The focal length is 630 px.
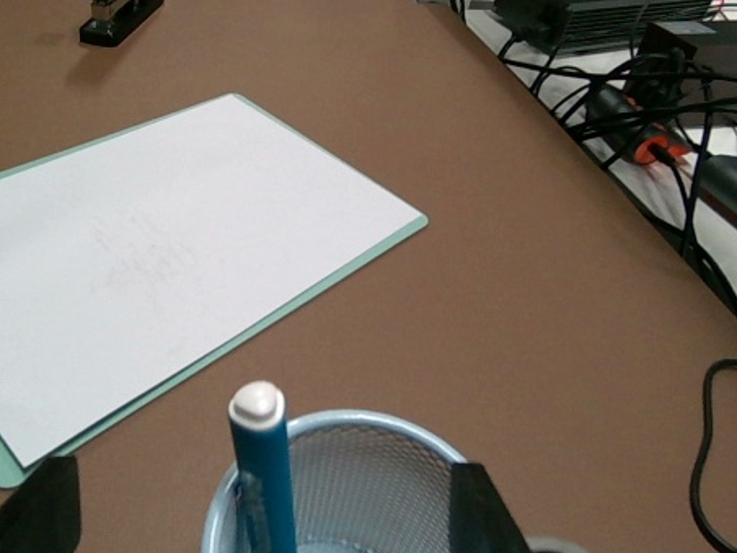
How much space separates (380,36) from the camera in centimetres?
67.6

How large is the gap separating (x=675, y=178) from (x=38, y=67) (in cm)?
56.7

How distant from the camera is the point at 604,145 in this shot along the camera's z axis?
1.946 ft

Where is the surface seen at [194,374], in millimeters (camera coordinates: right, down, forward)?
(-91, 51, 327)

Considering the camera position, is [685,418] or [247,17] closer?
[685,418]

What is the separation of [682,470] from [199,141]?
381 mm

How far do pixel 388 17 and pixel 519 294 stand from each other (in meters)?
0.444

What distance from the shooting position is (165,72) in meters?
0.550

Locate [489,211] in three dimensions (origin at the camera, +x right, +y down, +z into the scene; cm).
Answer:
(8.9, -4.9, 47.6)

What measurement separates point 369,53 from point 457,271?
324 mm

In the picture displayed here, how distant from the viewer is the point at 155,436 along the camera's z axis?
298 mm

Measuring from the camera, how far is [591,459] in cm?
33.4

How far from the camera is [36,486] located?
0.418ft

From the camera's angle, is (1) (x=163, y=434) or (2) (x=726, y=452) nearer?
(1) (x=163, y=434)

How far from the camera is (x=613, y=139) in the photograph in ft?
1.901

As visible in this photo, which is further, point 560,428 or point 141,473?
point 560,428

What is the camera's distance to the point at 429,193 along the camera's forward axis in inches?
18.84
